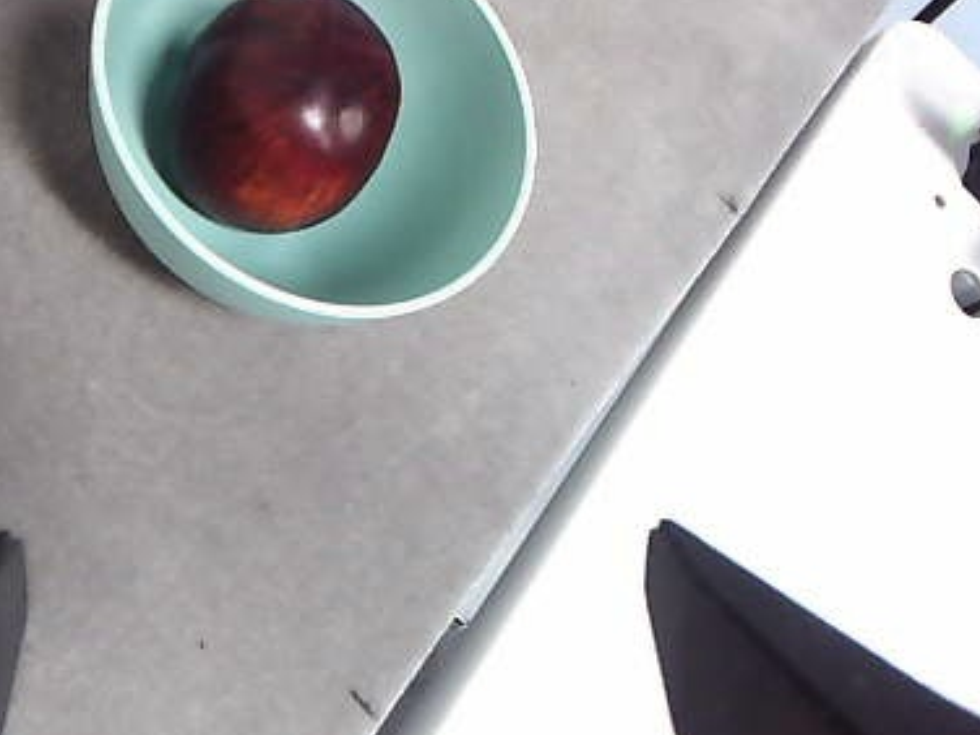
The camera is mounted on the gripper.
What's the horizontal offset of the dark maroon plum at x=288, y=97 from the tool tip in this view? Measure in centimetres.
1.4 cm to the left
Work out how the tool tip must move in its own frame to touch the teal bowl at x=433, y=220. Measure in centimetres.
2.5 cm to the right; 2.9 cm down; 20.6 cm forward
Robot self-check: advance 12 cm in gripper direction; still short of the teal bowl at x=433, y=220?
yes
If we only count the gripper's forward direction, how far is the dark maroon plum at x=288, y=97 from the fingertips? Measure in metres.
0.177 m
